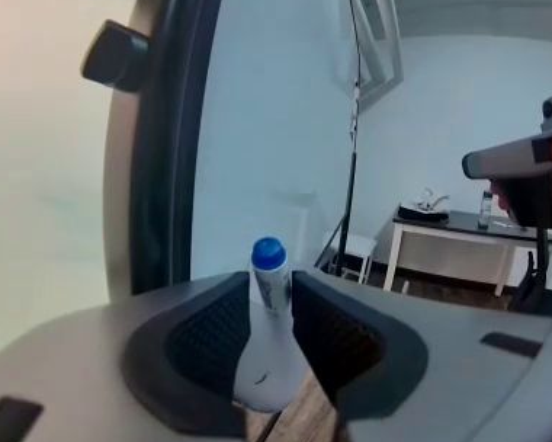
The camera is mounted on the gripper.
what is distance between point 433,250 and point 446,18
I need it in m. 2.40 meters
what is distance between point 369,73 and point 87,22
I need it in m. 2.22 meters
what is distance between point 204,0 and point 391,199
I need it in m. 2.30 meters
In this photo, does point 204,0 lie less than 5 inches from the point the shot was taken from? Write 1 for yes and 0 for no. 1
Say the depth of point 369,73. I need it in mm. 1729 millimeters
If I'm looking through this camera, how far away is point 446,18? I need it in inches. 51 inches
